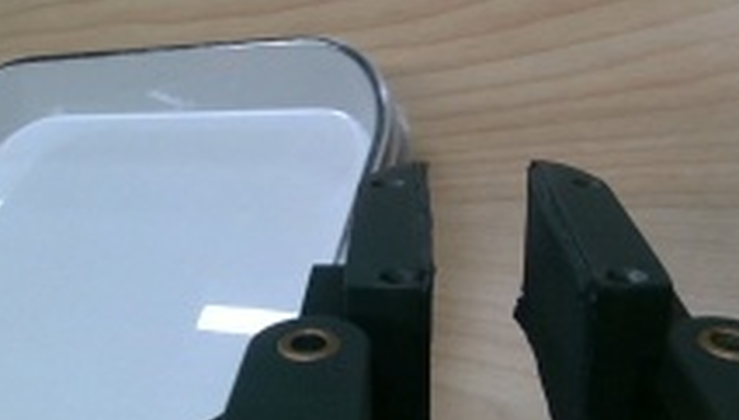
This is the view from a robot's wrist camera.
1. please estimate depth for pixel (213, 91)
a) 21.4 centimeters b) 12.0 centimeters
a) 21.4 centimeters
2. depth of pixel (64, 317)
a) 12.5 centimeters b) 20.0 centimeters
b) 20.0 centimeters
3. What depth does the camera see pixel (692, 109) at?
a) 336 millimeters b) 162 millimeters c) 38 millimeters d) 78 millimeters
b) 162 millimeters
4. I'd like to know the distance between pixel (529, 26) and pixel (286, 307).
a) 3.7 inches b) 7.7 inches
a) 3.7 inches
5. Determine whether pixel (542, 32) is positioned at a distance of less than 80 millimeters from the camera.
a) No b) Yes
a) No
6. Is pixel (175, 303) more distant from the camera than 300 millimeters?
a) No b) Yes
a) No
